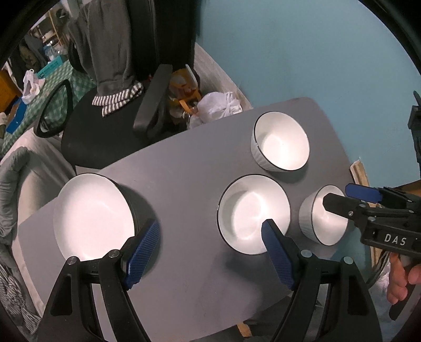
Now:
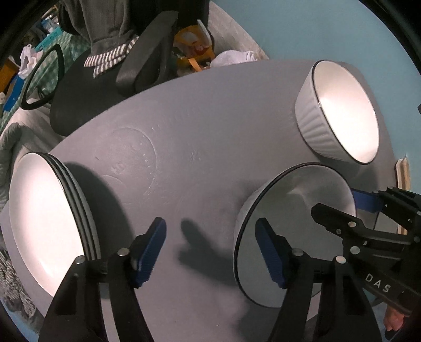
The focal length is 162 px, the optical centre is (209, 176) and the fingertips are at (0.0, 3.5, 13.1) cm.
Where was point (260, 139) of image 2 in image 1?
[228, 167]
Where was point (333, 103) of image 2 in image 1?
[277, 137]
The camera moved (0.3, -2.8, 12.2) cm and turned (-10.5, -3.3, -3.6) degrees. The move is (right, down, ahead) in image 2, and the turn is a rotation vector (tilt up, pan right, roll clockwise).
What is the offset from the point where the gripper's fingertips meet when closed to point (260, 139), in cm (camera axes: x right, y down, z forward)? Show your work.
Match in image 1: (228, 167)
Lens distortion: too large to triangulate
Estimated depth ≈ 14.7 cm
Right of the camera ≈ 4.8 cm
Down from the camera ≈ -3.6 cm
From the fingertips = (right, down, depth) - fingertips = (4.8, -3.6, 14.7) - (0.0, 3.5, 13.1) = (4.8, -7.1, 1.6) cm
Would closing now pinch that exact spot? no
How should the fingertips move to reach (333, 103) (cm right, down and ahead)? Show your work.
Match in image 1: (277, 137)
Lens distortion: too large to triangulate
Estimated depth ≈ 13.7 cm
Right of the camera ≈ 14.8 cm
Down from the camera ≈ -8.9 cm
From the fingertips = (right, down, depth) - fingertips = (14.8, -8.9, 13.7) - (0.0, 3.5, 13.1) = (14.8, -12.4, 0.6) cm
Would closing now pinch that exact spot? no
